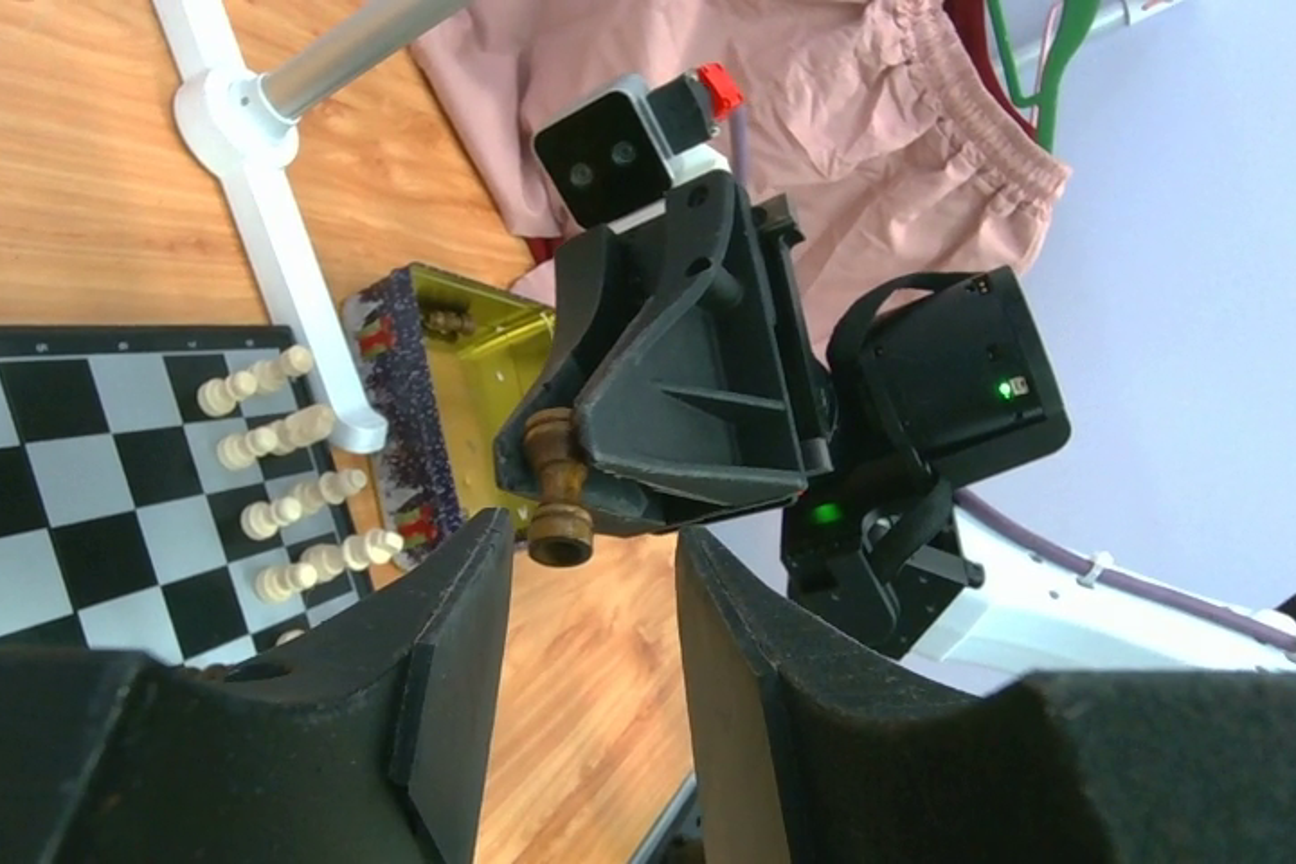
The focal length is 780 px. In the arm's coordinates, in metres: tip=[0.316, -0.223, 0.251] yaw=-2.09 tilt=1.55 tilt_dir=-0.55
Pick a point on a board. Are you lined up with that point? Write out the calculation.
Board: pixel (33, 503)
Going straight down, the gripper lands at: (571, 543)
Offset right in the picture ≈ -0.030 m
Offset up in the picture ≈ 0.069 m
Picture right, in the arm's axes = (cos(yaw), sin(yaw)) = (cos(-2.09), sin(-2.09)) = (-0.496, -0.868)
Picture up, in the arm's axes = (-sin(yaw), cos(yaw)) = (0.868, -0.496)
Move = offset right · picture right + offset up · picture up = -0.030 · (-0.496, -0.868) + 0.069 · (0.868, -0.496) = (0.075, -0.008) m
Target = tip + move = (0.316, -0.223) + (0.075, -0.008) = (0.391, -0.231) m
Length of the move = √(0.075² + (-0.008)²) = 0.075 m
Lined up (within 0.02 m)? 0.075 ≥ 0.02, so no
